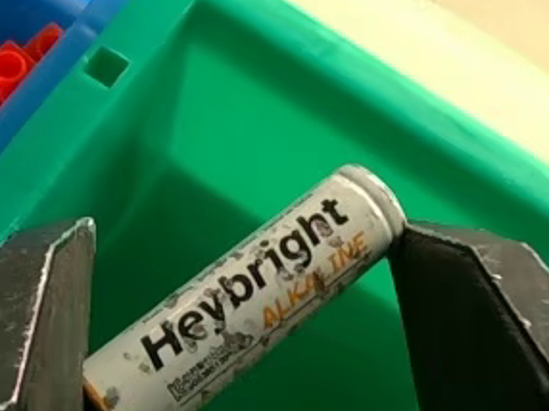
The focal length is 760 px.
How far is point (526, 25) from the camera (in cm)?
22.0
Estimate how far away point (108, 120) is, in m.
0.129
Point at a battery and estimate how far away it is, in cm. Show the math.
Location: (215, 325)
Opposite edges: (215, 263), (275, 343)
Span in pixels = √((275 − 215)² + (343 − 263)²) = 100 px
True span ≈ 1.4 cm
Depth = focal length × true span ÷ span in pixels = 760 × 1.4 ÷ 100 = 10.6 cm
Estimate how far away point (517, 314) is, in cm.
7.1
